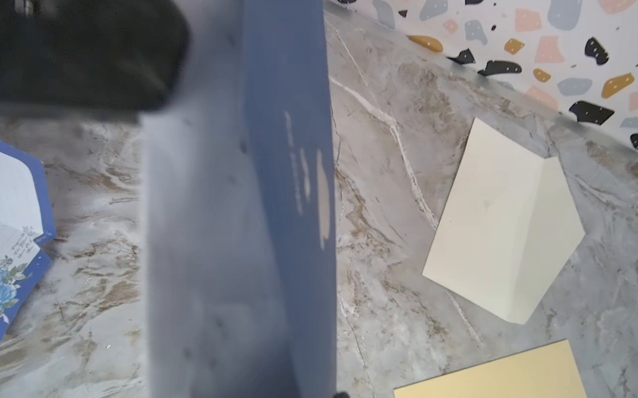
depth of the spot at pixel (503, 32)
Approximately 43 cm.
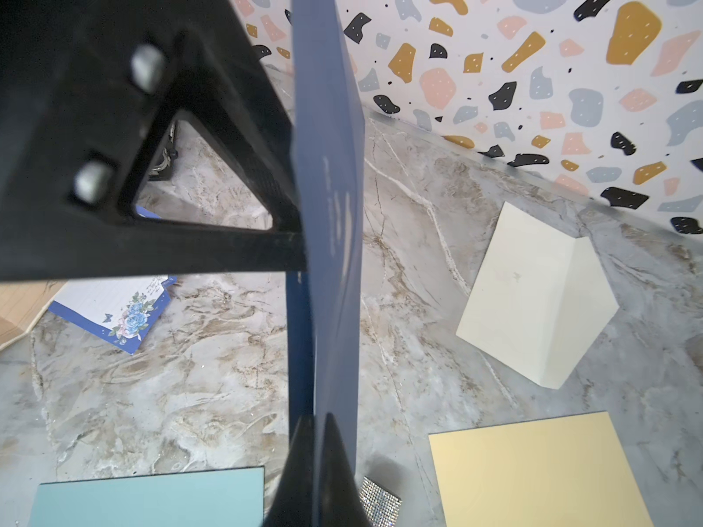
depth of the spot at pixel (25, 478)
Approximately 26 cm.
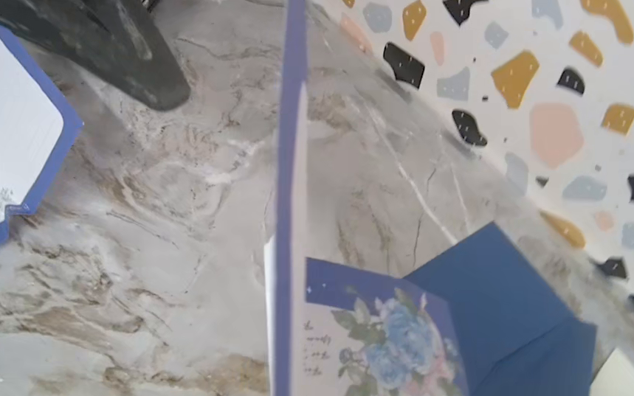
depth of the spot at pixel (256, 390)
Approximately 32 cm.
